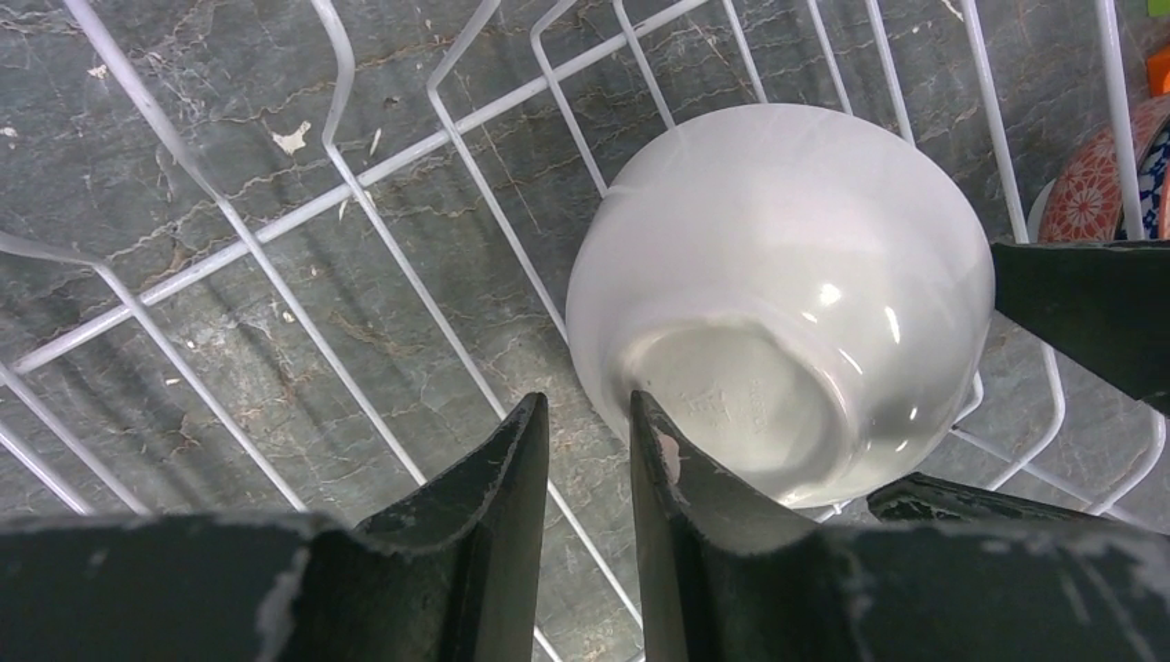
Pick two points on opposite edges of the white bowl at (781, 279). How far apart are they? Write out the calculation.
Real size ≈ 9.4 cm
Edges: (595, 218), (972, 374)
Apparent size = √((972 - 595)² + (374 - 218)²) = 408 px
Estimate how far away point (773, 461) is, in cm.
13.6
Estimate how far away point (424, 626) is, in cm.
5.2
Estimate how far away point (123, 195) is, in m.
0.159
